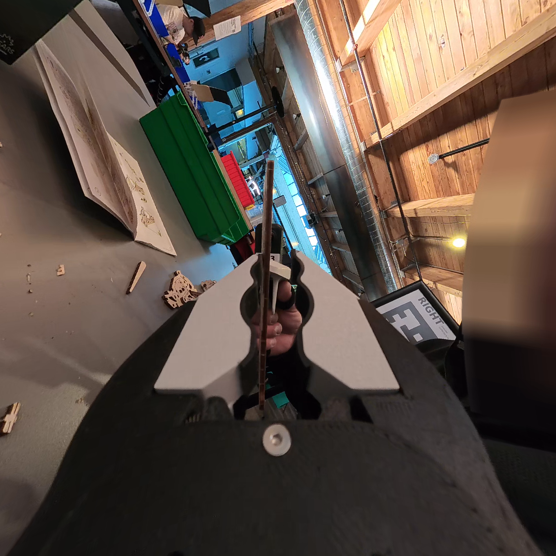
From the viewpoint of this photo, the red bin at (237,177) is 1.838 m away.
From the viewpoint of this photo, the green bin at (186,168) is 0.480 m away.
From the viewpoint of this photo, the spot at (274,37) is 3.870 m away.
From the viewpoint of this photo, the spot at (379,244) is 4.130 m away.
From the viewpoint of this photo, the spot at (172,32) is 2.782 m away.
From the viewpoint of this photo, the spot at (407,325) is 0.716 m away.
